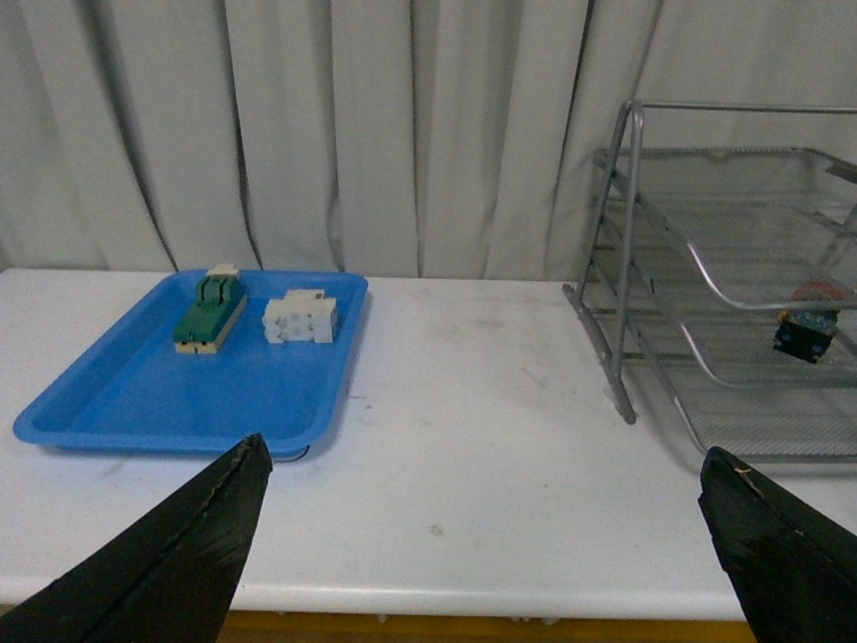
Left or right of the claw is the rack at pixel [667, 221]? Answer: Right.
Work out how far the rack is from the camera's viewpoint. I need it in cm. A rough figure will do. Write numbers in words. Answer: Forty-two centimetres.
